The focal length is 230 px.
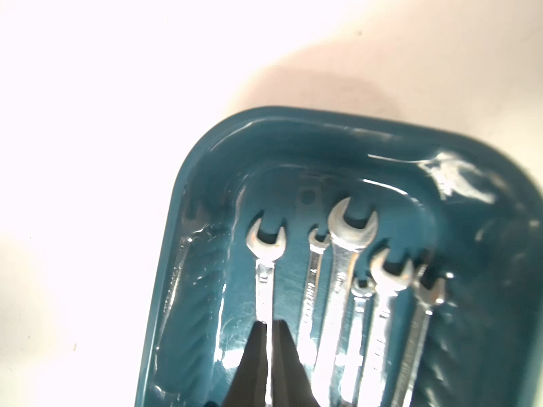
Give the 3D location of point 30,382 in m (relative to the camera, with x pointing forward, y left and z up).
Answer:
(0.207, 0.225, -0.155)

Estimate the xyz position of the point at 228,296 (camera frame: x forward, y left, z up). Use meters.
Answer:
(0.171, 0.032, -0.065)

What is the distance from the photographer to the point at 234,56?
0.174 meters

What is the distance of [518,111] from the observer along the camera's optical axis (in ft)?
0.486

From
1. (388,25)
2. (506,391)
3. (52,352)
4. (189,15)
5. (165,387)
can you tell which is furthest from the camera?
(52,352)

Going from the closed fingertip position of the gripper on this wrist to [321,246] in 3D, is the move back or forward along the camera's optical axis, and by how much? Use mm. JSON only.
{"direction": "forward", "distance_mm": 68}

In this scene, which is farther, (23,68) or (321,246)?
(23,68)

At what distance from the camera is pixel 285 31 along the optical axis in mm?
169

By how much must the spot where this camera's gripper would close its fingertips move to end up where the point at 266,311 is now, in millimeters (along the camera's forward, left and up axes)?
(74, 1, -24)

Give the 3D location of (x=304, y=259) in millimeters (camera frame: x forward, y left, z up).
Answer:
(166, -24, -38)

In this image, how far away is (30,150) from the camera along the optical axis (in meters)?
0.203

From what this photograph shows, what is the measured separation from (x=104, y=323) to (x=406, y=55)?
0.307 metres

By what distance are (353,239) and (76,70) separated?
266 mm

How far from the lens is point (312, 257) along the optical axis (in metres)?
0.165

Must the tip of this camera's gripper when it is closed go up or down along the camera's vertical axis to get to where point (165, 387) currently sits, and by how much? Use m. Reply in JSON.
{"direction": "down", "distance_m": 0.047}

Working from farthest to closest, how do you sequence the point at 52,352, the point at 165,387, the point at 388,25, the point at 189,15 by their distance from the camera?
the point at 52,352
the point at 189,15
the point at 388,25
the point at 165,387

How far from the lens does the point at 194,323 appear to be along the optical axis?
0.495 ft

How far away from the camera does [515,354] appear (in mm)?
102

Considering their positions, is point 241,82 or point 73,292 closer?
point 241,82

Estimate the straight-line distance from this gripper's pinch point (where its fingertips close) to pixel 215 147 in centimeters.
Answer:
8.2

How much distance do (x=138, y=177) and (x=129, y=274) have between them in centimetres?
7.7

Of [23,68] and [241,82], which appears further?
[23,68]

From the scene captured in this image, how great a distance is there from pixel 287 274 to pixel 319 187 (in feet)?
0.206

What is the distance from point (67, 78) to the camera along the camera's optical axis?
7.75 inches

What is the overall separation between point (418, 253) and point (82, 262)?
0.268 meters

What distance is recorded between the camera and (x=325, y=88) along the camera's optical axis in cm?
16.5

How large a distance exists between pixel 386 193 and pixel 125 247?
0.682 ft
